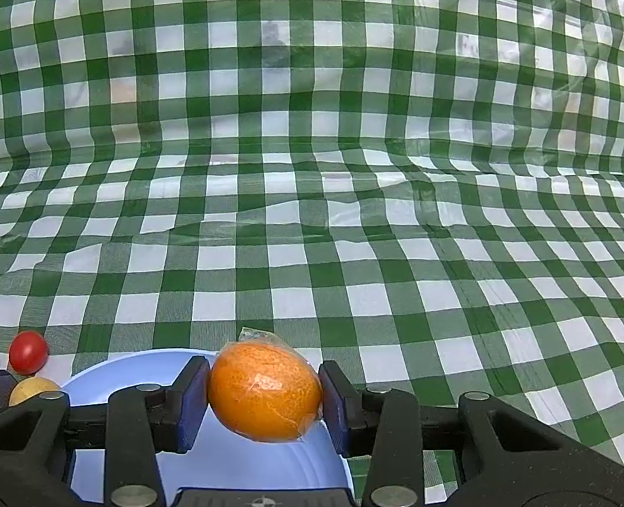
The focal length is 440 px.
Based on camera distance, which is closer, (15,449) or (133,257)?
(15,449)

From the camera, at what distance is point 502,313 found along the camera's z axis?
1.161ft

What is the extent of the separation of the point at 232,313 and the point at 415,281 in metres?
0.16

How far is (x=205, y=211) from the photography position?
17.23 inches

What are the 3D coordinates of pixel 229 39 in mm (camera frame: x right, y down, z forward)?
(-92, -254, 472)

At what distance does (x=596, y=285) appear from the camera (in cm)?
39.6

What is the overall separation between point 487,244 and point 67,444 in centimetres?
43.0

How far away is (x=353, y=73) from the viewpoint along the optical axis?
20.05 inches

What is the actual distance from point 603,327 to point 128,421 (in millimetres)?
409

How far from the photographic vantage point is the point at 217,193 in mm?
456

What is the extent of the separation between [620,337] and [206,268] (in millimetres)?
392

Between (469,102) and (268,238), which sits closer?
(268,238)

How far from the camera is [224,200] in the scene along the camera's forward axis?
0.45 meters

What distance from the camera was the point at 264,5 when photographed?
1.509 feet

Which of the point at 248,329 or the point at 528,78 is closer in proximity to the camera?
the point at 248,329

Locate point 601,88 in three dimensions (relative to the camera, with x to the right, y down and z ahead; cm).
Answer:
(45.2, -25.3, 53.7)

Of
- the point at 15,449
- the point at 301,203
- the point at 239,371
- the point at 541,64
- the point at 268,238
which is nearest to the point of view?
the point at 15,449

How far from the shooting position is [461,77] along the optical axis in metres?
0.52

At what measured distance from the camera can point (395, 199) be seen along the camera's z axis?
1.521 feet

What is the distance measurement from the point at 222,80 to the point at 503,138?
1.259 ft

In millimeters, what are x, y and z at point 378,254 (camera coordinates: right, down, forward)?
(61, 1, 400)

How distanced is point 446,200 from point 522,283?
5.19 inches

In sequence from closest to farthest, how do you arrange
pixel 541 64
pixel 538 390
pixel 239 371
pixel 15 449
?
pixel 15 449, pixel 239 371, pixel 538 390, pixel 541 64
